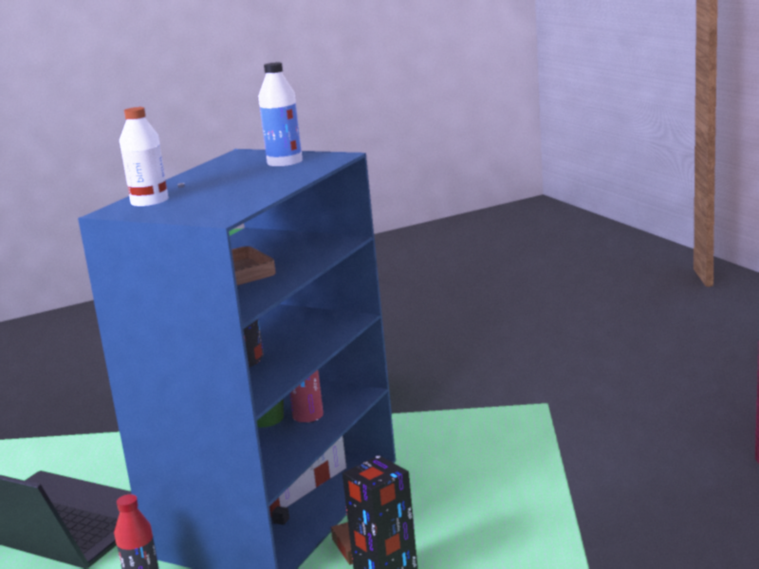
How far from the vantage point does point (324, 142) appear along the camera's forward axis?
18.112ft

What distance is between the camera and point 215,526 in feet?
5.607

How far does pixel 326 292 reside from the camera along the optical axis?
1965 millimetres

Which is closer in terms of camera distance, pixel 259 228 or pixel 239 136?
pixel 259 228

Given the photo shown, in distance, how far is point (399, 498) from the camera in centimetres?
161.8

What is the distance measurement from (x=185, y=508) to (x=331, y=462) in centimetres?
33.8

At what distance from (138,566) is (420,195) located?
4.324m

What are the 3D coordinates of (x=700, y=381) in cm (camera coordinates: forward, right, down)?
(384.3, 112.8, 34.2)

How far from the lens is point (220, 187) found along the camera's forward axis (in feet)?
5.595

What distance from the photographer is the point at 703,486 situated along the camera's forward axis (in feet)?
10.524

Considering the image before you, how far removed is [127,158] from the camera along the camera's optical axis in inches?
63.95

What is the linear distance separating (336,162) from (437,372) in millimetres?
2402

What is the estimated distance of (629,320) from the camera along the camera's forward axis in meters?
4.410

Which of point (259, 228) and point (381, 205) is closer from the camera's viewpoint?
point (259, 228)

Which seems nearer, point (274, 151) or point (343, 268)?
point (274, 151)

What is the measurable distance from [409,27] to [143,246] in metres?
4.199

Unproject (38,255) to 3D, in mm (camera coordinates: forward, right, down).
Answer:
(5046, -1573, -133)

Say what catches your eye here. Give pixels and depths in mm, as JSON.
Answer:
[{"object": "cube", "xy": [280, 515], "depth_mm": 1850}, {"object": "bottle", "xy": [142, 159], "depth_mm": 1620}]
